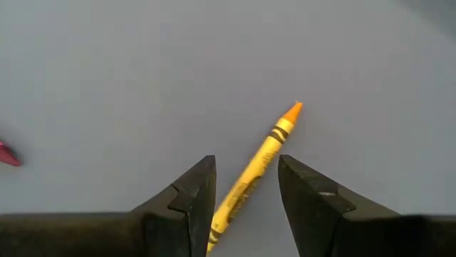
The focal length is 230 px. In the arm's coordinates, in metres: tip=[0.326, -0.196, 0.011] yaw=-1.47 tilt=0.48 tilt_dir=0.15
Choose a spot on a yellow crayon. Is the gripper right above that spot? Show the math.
Yellow crayon: at (260, 165)
Going straight down, the gripper lands at: (247, 165)
Error right in the picture ≈ 0.006 m
Error up in the picture ≈ 0.000 m
Picture right, in the arm's axes = (cos(yaw), sin(yaw)) = (cos(-1.47), sin(-1.47)) = (0.101, -0.995)
Picture up, in the arm's axes = (-sin(yaw), cos(yaw)) = (0.995, 0.101)
Move = error right × picture right + error up × picture up = 0.006 × (0.101, -0.995) + 0.000 × (0.995, 0.101) = (0.001, -0.006) m
New position = tip + move = (0.326, -0.196) + (0.001, -0.006) = (0.327, -0.202) m
Distance to move = √(0.001² + (-0.006)²) = 0.006 m
Lined up (within 0.02 m)? 0.006 < 0.02, so yes
